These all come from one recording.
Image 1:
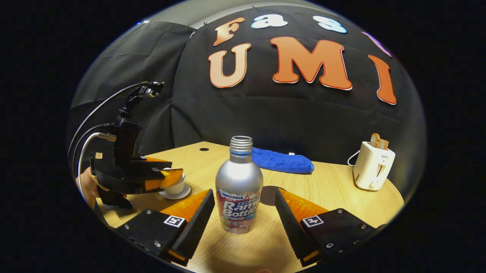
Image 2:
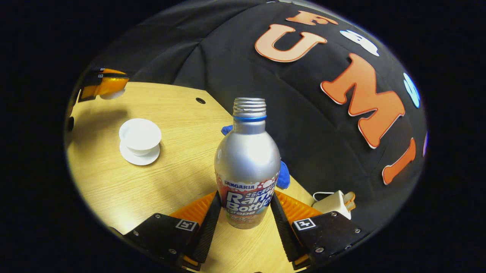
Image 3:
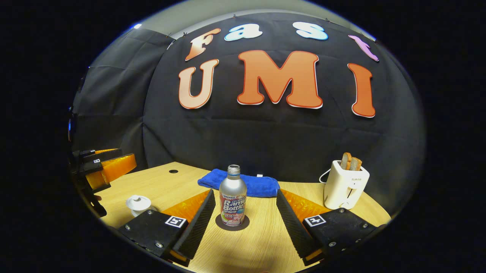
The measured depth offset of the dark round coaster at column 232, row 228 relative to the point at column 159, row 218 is 18 cm.
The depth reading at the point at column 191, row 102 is 58 cm.
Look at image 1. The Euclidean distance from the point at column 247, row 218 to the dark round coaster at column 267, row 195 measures 16 cm.
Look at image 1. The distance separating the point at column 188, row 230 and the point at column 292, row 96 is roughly 60 cm.
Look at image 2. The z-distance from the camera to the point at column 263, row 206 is 12 cm.
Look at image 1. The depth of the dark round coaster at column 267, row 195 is 30 cm.
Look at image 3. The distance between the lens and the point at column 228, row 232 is 23 cm.
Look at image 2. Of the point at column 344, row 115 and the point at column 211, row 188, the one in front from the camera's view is the point at column 211, row 188.
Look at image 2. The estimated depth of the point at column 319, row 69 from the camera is 33 cm.
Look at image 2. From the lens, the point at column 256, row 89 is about 48 cm away.
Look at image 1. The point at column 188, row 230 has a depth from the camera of 6 cm.
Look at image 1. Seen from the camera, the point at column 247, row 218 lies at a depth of 15 cm.
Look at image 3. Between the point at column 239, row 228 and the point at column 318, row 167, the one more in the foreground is the point at column 239, row 228.
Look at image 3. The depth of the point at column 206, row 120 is 59 cm.
